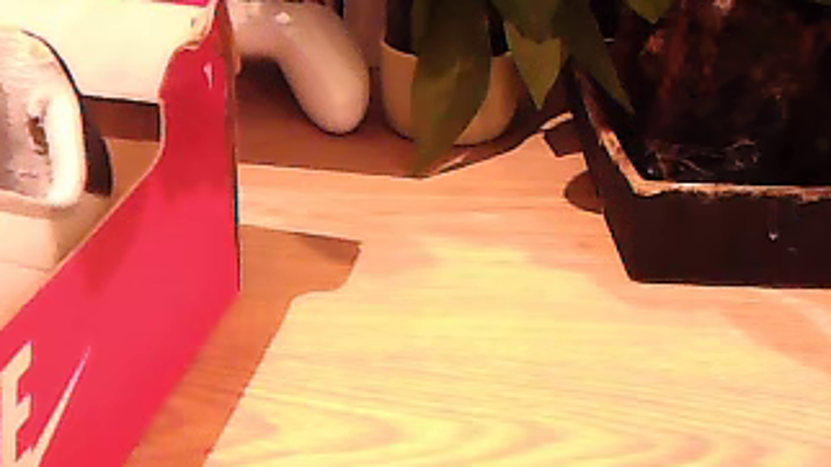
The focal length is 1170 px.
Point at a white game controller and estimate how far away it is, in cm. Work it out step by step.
Position in the image: (298, 45)
Edge pixels: (255, 3), (368, 109)
Apparent size = √((368 − 255)² + (109 − 3)²) = 155 px
Actual size ≈ 7.3 cm
Distance = focal length × actual size / apparent size = 1170 × 7.3 / 155 = 55.1 cm
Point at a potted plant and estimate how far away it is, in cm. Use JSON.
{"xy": [752, 24], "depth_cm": 46.3}
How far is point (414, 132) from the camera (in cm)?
51.3
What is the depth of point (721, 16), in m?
0.46
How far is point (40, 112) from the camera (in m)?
0.35
